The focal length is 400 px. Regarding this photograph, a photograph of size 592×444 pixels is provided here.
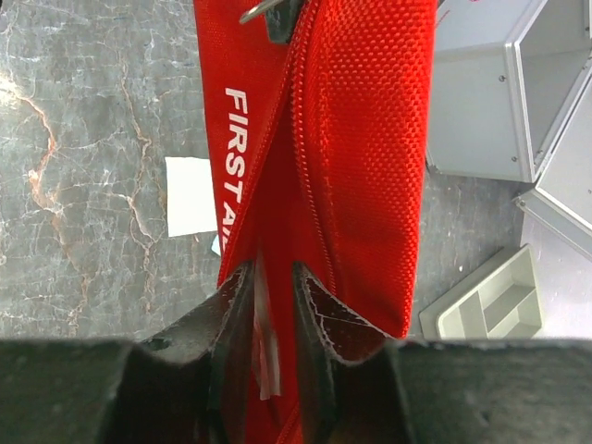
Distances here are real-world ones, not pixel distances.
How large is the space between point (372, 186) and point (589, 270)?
644 millimetres

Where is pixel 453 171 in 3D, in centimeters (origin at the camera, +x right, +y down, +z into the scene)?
(18.7, -6.0, 48.5)

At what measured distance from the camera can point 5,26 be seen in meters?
0.253

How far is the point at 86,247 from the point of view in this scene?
28.4 centimetres

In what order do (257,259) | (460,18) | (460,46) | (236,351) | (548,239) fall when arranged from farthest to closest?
(548,239), (460,18), (460,46), (257,259), (236,351)

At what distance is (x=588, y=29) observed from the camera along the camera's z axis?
0.511m

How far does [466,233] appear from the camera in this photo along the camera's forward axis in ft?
1.838

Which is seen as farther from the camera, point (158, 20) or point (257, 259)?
point (158, 20)

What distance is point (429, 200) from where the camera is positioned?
1.683ft

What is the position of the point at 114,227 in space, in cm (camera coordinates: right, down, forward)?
(-13.7, 0.4, 29.5)

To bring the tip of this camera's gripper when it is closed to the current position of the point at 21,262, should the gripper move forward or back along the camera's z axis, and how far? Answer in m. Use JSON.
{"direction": "forward", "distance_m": 0.111}

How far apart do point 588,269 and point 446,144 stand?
331mm

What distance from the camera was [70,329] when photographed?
0.278 m

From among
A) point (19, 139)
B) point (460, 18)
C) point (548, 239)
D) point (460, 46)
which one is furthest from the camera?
point (548, 239)

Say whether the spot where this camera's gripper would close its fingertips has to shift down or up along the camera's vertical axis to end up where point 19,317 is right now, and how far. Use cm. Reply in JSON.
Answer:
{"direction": "down", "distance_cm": 4.8}

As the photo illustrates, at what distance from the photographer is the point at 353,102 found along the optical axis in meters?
0.100

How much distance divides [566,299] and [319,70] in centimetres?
66.5

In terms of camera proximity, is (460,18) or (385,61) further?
(460,18)

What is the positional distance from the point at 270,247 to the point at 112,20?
25.2 cm

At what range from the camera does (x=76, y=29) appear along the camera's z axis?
0.910ft

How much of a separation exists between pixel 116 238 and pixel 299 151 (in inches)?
9.11

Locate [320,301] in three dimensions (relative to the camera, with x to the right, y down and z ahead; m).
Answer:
(0.006, 0.020, 0.102)

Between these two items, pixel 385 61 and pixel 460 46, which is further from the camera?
pixel 460 46

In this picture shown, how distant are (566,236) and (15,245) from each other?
52.8 cm

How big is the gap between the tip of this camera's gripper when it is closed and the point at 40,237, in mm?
205

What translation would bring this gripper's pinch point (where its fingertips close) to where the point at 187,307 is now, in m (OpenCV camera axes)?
(-0.082, 0.054, 0.180)

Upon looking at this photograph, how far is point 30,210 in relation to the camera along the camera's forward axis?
0.863 ft
